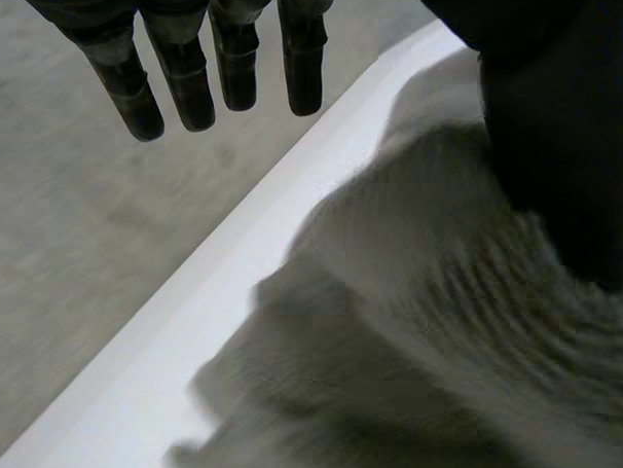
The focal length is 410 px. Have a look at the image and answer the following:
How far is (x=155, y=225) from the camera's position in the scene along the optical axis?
58.9 cm

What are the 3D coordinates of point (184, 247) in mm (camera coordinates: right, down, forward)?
(-192, 20, 610)

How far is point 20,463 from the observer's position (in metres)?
0.422

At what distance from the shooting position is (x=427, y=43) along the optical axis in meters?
0.685

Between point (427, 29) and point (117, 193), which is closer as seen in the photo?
point (117, 193)

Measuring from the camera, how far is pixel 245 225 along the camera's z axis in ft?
1.784

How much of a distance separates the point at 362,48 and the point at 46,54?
564 mm

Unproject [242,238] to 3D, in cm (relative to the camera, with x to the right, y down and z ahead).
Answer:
(-8.8, 0.5, 51.4)

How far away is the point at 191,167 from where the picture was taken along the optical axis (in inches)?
24.54

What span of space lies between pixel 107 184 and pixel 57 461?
33.9 cm

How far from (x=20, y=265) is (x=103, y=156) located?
0.570 ft

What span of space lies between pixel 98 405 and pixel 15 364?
17.0cm

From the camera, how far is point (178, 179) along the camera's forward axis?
611 millimetres

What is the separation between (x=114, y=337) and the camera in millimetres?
543

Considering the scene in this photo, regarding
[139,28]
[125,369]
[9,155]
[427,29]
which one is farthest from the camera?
[427,29]

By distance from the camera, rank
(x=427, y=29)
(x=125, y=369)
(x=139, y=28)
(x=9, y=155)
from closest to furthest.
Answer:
(x=125, y=369)
(x=9, y=155)
(x=139, y=28)
(x=427, y=29)

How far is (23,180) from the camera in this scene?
1.655ft

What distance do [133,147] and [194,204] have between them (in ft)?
0.386

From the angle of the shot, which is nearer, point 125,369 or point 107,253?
point 125,369

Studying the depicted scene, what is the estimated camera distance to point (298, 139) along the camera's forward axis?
731 millimetres

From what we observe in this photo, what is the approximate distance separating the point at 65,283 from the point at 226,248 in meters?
0.216

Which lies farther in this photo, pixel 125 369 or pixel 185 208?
pixel 185 208

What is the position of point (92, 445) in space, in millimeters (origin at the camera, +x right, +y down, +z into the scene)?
(-192, 185, 349)
